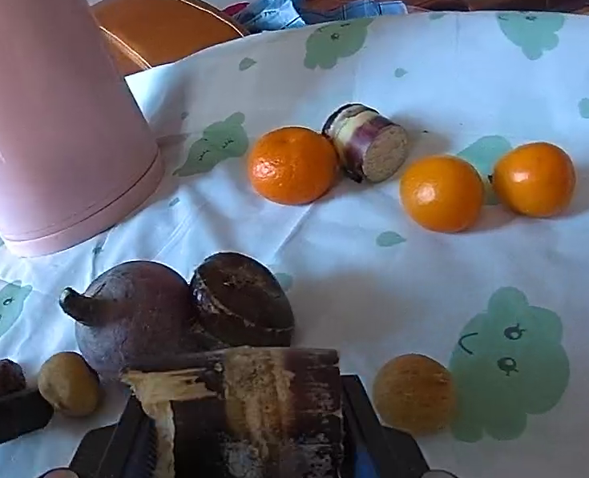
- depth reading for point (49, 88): 10.1in.
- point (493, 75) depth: 10.4in.
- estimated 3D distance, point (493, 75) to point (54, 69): 10.2in.
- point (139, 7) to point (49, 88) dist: 44.3in.
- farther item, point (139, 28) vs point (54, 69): Point (139, 28).
